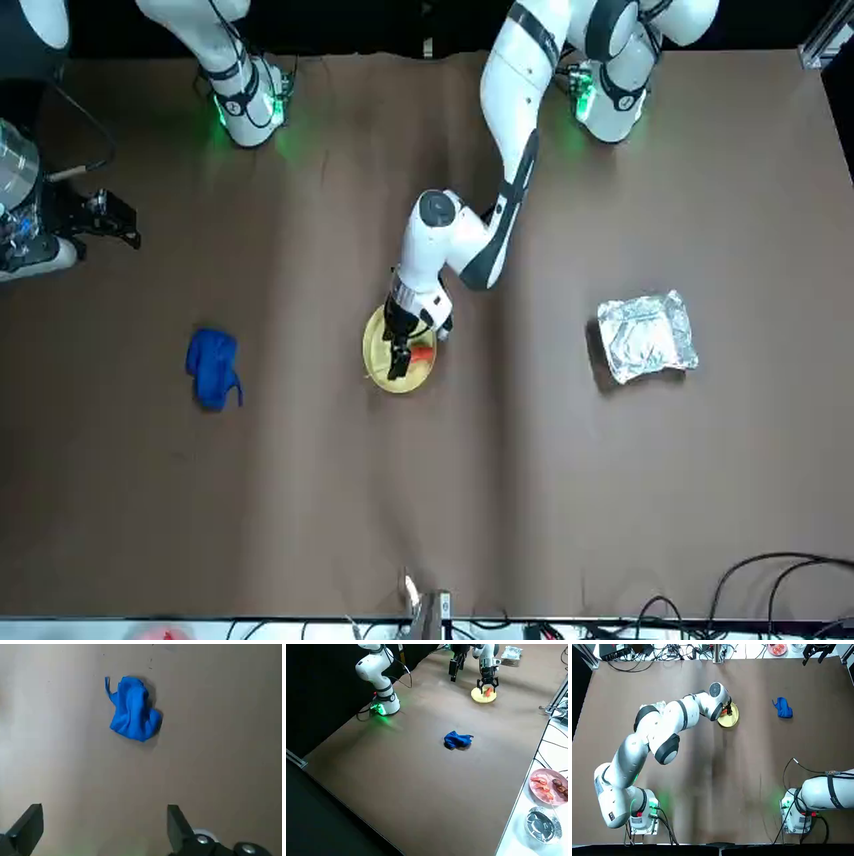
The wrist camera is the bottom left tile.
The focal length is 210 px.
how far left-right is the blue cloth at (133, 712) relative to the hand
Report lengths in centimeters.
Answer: 4.5 cm right
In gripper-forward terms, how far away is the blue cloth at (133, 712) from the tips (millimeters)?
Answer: 360 mm
